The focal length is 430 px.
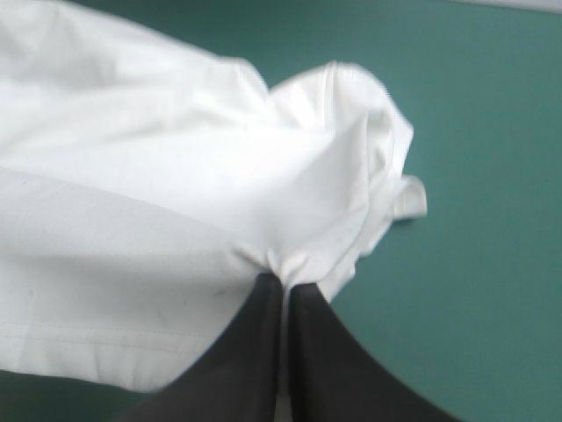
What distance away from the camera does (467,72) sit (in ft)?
1.163

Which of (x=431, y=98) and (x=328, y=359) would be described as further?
(x=431, y=98)

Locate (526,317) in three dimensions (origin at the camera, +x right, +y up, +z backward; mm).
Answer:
(161, -83, -286)

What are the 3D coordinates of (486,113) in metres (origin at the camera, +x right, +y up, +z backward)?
(0.160, 0.060, -0.340)

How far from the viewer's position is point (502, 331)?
0.283 m

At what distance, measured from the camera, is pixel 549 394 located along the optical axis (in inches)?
10.64

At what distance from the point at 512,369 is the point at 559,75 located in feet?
0.768

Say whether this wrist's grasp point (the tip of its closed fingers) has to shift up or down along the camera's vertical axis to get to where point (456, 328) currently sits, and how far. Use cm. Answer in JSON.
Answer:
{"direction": "down", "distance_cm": 5.7}

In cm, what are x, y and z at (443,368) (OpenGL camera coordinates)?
(10.3, -11.2, -27.4)

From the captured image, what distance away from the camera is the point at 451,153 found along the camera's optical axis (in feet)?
1.074

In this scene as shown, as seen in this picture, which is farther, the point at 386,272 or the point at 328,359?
the point at 386,272

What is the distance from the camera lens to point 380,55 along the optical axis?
0.360 metres

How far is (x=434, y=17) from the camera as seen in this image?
37.6 cm

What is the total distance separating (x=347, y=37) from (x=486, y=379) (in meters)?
0.273

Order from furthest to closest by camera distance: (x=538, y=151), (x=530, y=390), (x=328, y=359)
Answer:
1. (x=538, y=151)
2. (x=530, y=390)
3. (x=328, y=359)

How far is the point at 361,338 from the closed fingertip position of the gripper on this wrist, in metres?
0.177

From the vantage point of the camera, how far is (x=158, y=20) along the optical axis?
0.369 meters

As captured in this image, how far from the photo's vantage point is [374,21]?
1.224ft

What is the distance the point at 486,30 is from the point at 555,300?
0.223 meters

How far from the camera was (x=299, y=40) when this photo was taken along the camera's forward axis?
0.365 m

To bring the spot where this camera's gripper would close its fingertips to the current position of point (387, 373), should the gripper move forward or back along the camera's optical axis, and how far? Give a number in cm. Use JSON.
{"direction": "back", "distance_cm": 5.0}

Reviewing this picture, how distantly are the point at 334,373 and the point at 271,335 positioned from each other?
18mm

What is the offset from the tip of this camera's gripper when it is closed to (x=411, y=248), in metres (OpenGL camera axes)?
(0.089, -0.008, -0.178)

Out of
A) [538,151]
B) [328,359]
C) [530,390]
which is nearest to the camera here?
[328,359]

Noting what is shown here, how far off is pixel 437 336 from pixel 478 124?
163 millimetres

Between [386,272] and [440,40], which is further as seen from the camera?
[440,40]
